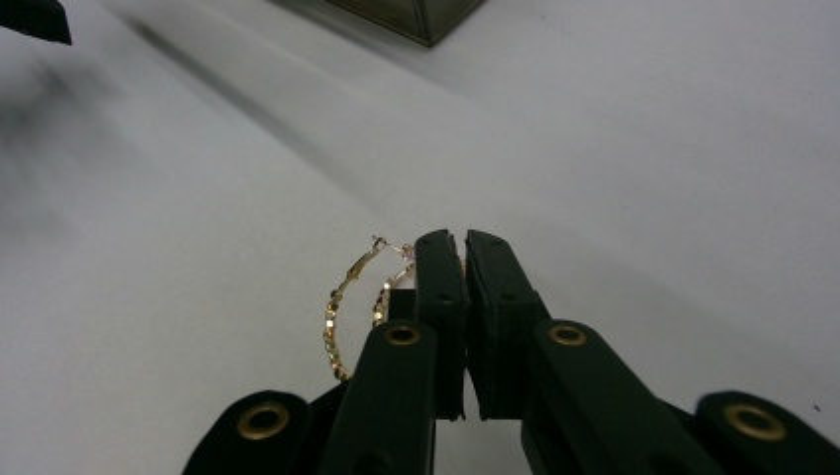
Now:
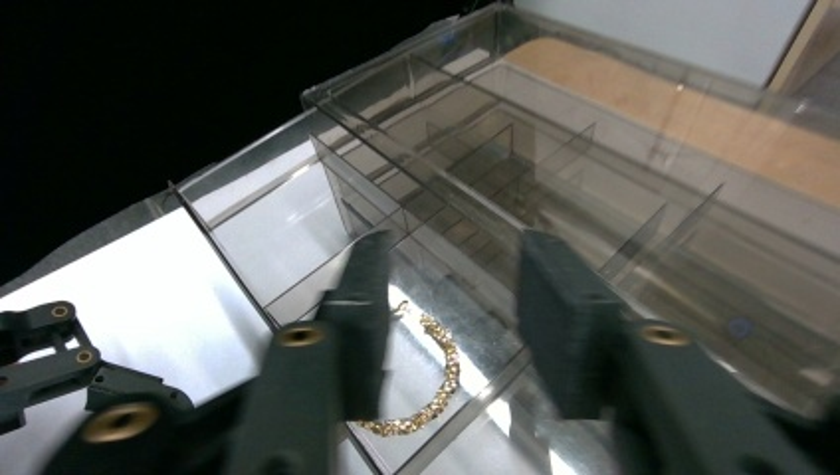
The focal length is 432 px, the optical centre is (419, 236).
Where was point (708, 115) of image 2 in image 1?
out of view
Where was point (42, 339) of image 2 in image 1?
moved
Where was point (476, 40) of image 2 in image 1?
out of view
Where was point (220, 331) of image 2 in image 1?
[112, 25]
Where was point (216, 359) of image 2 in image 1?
[110, 40]
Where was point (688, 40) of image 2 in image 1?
out of view
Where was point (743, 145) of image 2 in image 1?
out of view
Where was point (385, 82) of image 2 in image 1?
out of view
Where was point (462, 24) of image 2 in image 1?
out of view
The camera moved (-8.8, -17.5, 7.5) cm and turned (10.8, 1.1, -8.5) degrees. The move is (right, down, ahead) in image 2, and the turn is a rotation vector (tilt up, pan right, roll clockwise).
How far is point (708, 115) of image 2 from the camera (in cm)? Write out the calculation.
Same point in image 1: out of view, so can't triangulate
Depth by eye ≈ 20.7 cm
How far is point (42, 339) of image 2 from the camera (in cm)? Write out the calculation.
Same point in image 1: it moved, so can't triangulate
Depth by eye ≈ 17.2 cm
